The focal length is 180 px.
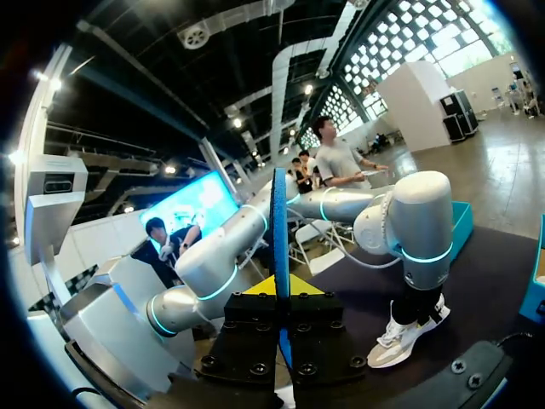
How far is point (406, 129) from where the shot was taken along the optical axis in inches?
175.41

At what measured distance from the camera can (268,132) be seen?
23.135ft

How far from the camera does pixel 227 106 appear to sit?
4.93 m

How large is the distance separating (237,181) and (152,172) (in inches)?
133.16

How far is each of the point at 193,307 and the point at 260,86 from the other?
605.4 centimetres

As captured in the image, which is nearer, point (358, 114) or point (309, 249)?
point (309, 249)

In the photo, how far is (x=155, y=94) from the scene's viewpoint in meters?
2.69

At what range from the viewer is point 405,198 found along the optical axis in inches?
7.69

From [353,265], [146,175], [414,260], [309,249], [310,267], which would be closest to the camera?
[414,260]

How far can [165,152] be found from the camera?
15.283 feet

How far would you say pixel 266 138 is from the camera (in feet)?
23.64

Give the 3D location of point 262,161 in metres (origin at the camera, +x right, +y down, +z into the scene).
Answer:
(-0.889, -1.955, 7.099)

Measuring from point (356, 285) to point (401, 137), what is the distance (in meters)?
6.50

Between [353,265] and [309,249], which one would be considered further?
[309,249]

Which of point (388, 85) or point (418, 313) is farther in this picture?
point (388, 85)

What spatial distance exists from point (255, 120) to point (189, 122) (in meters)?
2.84

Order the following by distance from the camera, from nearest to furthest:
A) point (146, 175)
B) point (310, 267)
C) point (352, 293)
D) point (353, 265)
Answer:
point (352, 293) < point (353, 265) < point (310, 267) < point (146, 175)

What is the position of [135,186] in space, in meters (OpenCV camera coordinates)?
(-4.852, -0.760, 4.331)

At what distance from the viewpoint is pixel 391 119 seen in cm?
506.2

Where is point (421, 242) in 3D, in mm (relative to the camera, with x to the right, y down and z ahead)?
(185, 45, 189)

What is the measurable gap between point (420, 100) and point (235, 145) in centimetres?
687.4

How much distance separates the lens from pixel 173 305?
32.0 centimetres

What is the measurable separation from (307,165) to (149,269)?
11.185 feet
